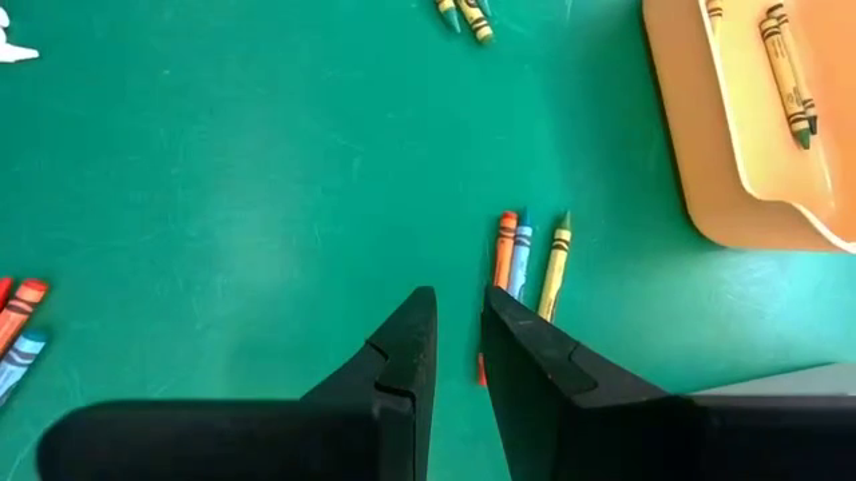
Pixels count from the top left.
[request] If a torch held at the camera lights two identical objects, which ends up lit more weakly, the orange crayon at (31, 291) or the yellow-green crayon at (771, 34)?
[A] the yellow-green crayon
[B] the orange crayon
[reply] A
[request] If depth keying removed only the more distant of the yellow-green crayon at (771, 34) and the orange crayon at (31, 291), would the orange crayon at (31, 291) stay in the picture?
[A] yes
[B] no
[reply] A
[request] If the yellow-green crayon at (771, 34) tows the orange crayon at (31, 291) behind it, which way is the pair heading in the image, right or left?
[A] left
[B] right
[reply] B
[request] With the camera turned upside down around its lens axis, which side of the yellow-green crayon at (771, 34) would the orange crayon at (31, 291) be on, left or right?
[A] right
[B] left
[reply] A
[request] Taking image rows numbered from the top, is the row of the orange crayon at (31, 291) minus the row of the yellow-green crayon at (771, 34) positive or negative?
[A] negative
[B] positive
[reply] B
